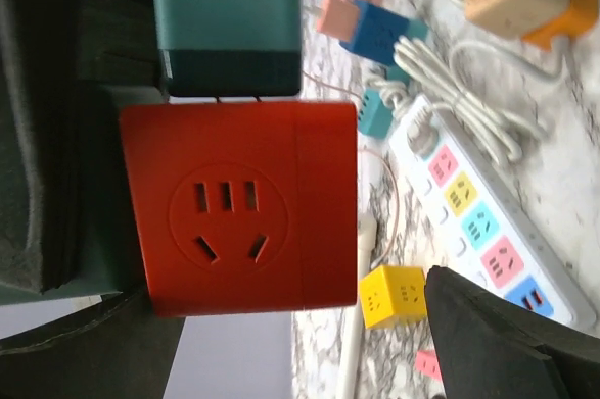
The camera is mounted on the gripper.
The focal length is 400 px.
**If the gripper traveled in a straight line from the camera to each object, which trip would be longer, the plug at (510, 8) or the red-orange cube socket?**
The plug.

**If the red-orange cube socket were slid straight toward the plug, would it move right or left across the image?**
Right.

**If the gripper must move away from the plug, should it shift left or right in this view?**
Left.

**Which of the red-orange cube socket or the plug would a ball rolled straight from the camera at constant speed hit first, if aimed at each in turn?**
The red-orange cube socket.

